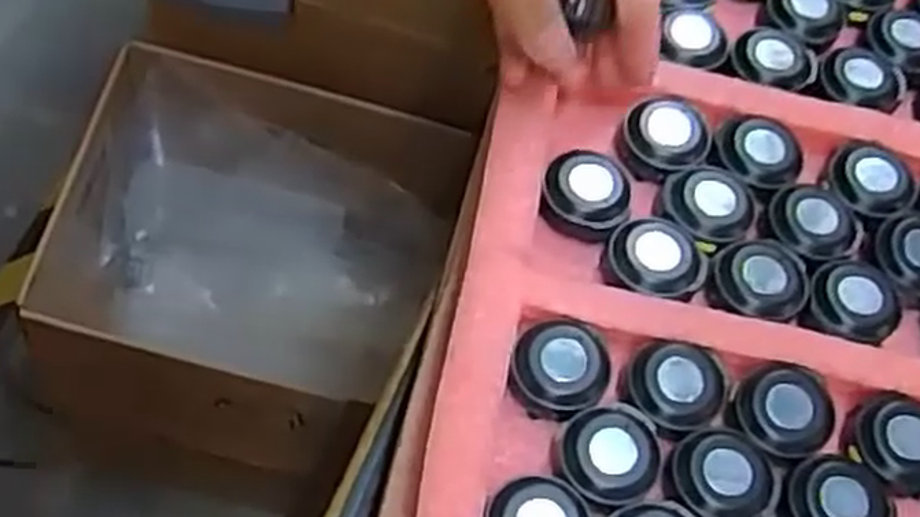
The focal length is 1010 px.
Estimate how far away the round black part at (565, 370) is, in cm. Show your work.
Edges: (509, 370), (611, 370)
Real size ≈ 3.0 cm
Apparent size = 611 - 509 = 102 px
Distance = focal length × real size / apparent size = 1010 × 3.0 / 102 = 29.7 cm
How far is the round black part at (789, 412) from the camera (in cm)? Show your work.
Edges: (731, 412), (835, 412)
Real size ≈ 3.1 cm
Apparent size = 835 - 731 = 104 px
Distance = focal length × real size / apparent size = 1010 × 3.1 / 104 = 30.1 cm
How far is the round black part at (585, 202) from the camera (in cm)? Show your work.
Edges: (585, 151), (585, 241)
Real size ≈ 2.9 cm
Apparent size = 241 - 151 = 90 px
Distance = focal length × real size / apparent size = 1010 × 2.9 / 90 = 32.5 cm
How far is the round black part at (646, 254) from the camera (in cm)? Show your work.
Edges: (601, 259), (705, 259)
Real size ≈ 3.3 cm
Apparent size = 705 - 601 = 104 px
Distance = focal length × real size / apparent size = 1010 × 3.3 / 104 = 32.0 cm
